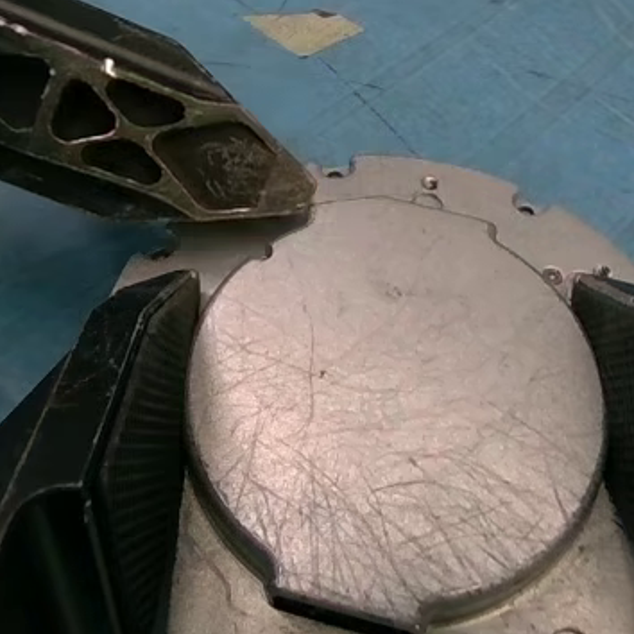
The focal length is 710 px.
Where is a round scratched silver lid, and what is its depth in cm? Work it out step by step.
Location: (398, 400)
Edges: (267, 258), (522, 582)
Size in pixels = √((522 - 267)² + (582 - 258)²) = 412 px
Real size ≈ 5.3 cm
Distance = focal length · real size / size in pixels = 710 · 5.3 / 412 = 9.1 cm
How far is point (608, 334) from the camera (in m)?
0.093
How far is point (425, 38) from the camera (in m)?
0.217
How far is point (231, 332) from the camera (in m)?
0.097
